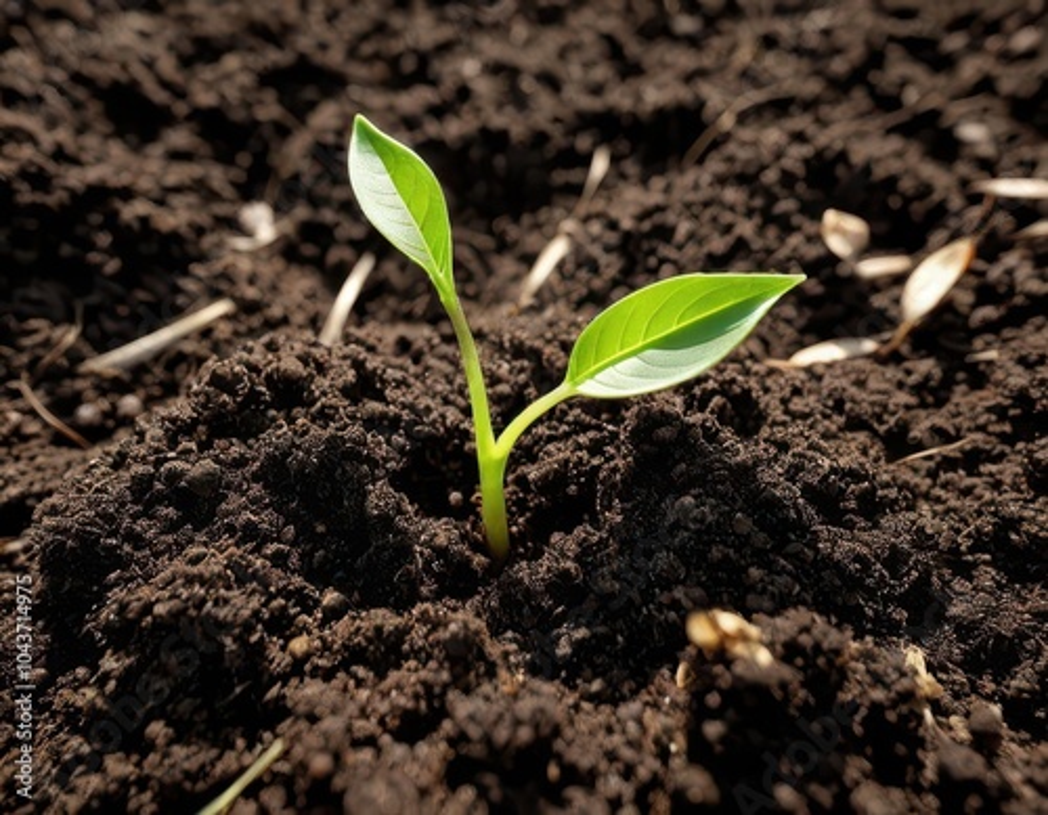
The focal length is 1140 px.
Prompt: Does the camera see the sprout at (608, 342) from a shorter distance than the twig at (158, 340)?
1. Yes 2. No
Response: 1

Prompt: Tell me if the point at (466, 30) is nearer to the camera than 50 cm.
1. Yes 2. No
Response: 1

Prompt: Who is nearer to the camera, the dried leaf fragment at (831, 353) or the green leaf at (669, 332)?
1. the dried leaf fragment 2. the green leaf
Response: 2

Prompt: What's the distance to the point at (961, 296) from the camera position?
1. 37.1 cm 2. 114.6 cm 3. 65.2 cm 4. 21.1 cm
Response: 4

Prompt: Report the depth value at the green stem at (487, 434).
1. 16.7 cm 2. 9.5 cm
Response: 1

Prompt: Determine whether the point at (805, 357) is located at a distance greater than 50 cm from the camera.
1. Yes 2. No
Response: 2

